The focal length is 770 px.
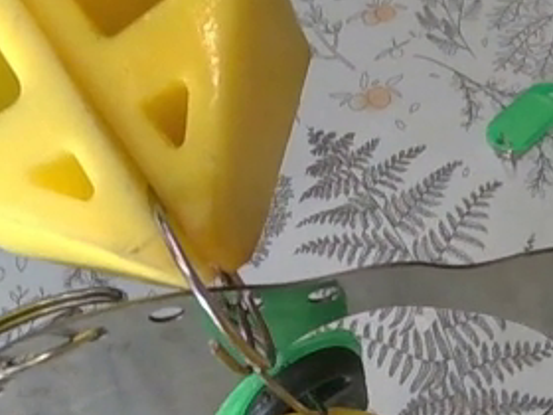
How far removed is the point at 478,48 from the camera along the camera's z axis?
37.3 cm

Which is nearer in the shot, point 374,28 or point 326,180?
point 326,180

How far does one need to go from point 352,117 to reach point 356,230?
0.203 ft

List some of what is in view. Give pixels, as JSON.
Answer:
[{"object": "flat grey metal keyring", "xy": [467, 293]}, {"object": "green-headed key", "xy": [236, 412]}]

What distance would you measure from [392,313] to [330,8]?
0.580 feet

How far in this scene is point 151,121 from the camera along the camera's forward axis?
0.078m

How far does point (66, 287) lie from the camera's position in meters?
0.329

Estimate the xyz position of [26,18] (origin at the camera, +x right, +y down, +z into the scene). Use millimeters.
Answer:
(-25, -19, 77)

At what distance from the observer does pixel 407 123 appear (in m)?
0.353

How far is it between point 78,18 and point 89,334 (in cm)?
4.7

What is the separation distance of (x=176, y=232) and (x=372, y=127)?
0.285 m

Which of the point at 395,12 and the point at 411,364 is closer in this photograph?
the point at 411,364

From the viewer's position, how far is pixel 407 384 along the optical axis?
0.287m

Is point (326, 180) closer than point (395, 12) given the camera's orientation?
Yes

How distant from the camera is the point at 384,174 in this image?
33.9 cm

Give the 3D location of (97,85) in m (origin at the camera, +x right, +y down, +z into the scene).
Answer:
(-0.018, -0.012, 0.077)

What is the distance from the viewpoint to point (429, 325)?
0.980 feet

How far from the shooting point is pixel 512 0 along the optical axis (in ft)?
1.272
